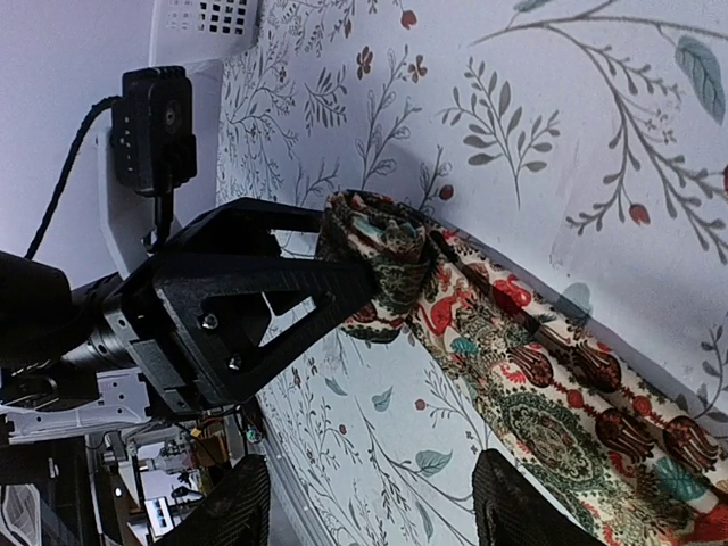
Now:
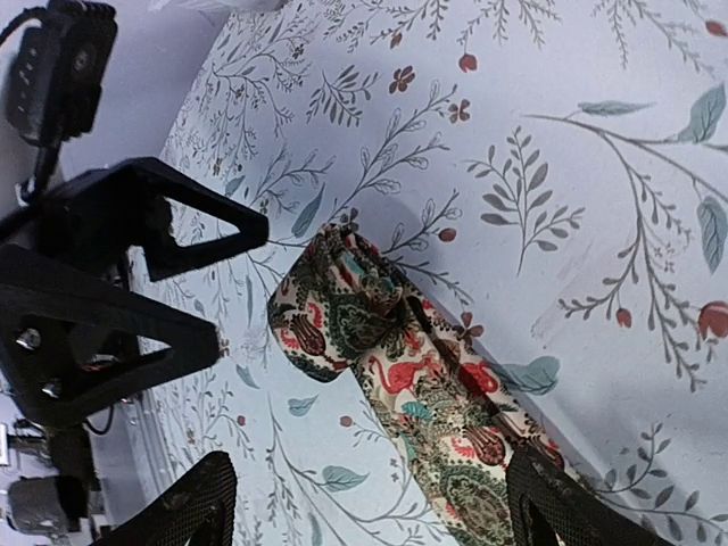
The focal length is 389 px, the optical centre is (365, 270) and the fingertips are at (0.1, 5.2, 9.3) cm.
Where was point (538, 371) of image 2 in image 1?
[570, 303]
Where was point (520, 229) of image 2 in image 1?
[506, 159]
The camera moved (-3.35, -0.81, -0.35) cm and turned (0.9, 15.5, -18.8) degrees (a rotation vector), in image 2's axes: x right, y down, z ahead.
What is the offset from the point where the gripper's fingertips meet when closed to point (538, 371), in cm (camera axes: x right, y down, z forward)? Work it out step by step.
In image 1: (570, 303)
Lens distortion: noticeable, but triangulation still works here
Without the rotation = (570, 303) rotated by (-0.9, -15.5, 18.8) degrees = (432, 348)
Disparity in x = 432 - 538 = -106 px
Pixels from centre = 432 - 365 = 67 px
Depth = (focal length · move right - pixels from centre · move ahead) / disparity = (389 · (-3.35) - 67 · (-0.35)) / (-106) = (-1303.15 - (-23.45)) / (-106) = -1279.7 / (-106) = 12.1 cm
Right of the camera ≈ 5.9 cm
Down from the camera ≈ 3.5 cm
From the fingertips = (right, down, depth) - fingertips = (5.9, 3.5, 12.1) - (0.1, 5.2, 9.3) = (5.8, -1.7, 2.8) cm
Between the fingers? no
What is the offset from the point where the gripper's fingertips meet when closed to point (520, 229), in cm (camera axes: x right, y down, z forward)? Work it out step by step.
In image 1: (506, 159)
Lens distortion: small
Without the rotation = (506, 159) rotated by (-0.9, -15.5, 18.8) degrees = (421, 204)
Disparity in x = 421 - 520 = -99 px
Pixels from centre = 421 - 365 = 56 px
Depth = (focal length · move right - pixels from centre · move ahead) / disparity = (389 · (-3.35) - 56 · (-0.35)) / (-99) = (-1303.15 - (-19.6)) / (-99) = -1283.55 / (-99) = 13.0 cm
Right of the camera ≈ 5.5 cm
Down from the camera ≈ -1.4 cm
From the fingertips = (right, down, depth) - fingertips = (5.5, -1.4, 13.0) - (0.1, 5.2, 9.3) = (5.4, -6.6, 3.7) cm
Between the fingers? no
